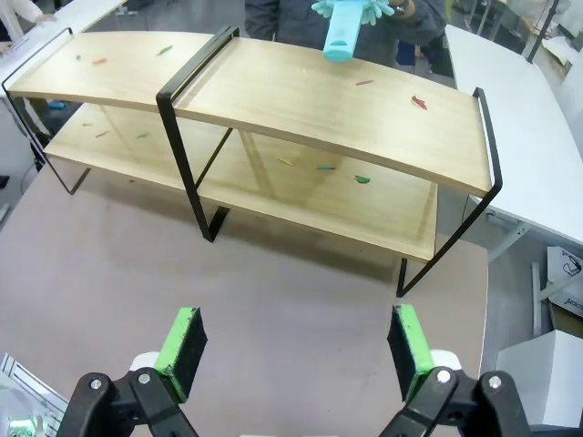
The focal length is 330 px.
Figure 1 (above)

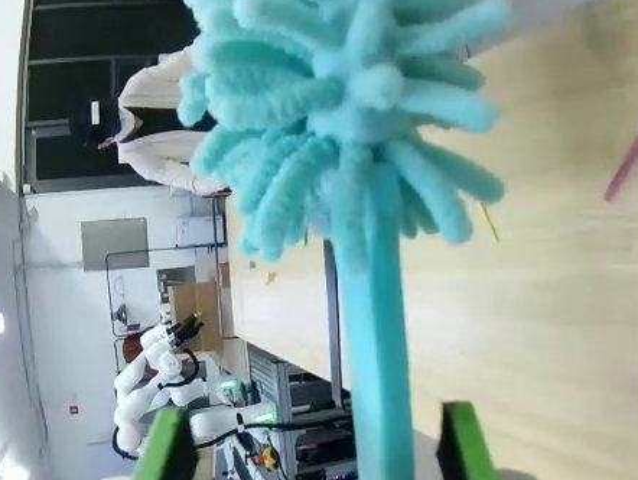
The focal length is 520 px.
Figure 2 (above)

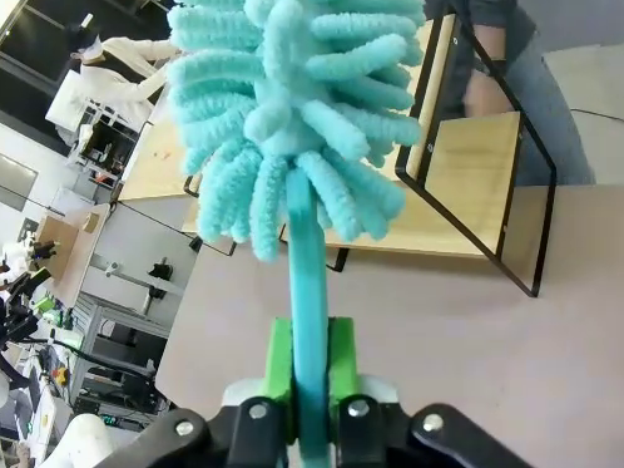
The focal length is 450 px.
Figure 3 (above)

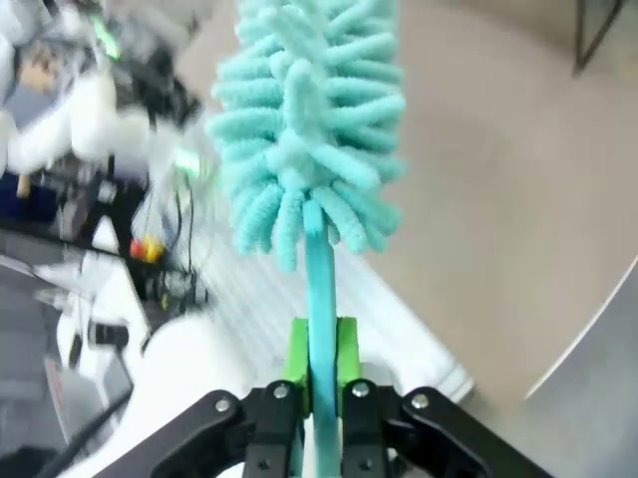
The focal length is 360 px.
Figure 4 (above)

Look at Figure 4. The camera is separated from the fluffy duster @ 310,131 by 10.1 centimetres.
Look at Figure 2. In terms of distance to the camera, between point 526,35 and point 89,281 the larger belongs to point 89,281.
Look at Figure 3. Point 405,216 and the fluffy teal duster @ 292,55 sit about 52.3 centimetres from each other.
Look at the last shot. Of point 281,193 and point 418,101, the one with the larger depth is point 418,101.
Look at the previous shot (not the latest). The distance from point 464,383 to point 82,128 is 482.5 centimetres.
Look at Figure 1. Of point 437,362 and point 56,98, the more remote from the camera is point 56,98.
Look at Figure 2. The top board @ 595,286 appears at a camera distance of 17.8 centimetres.
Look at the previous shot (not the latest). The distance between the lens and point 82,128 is 437.1 centimetres.
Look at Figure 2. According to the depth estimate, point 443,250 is 26.9 centimetres from the camera.
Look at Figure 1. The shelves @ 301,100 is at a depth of 38.2 centimetres.
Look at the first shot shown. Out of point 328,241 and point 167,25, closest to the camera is point 328,241.
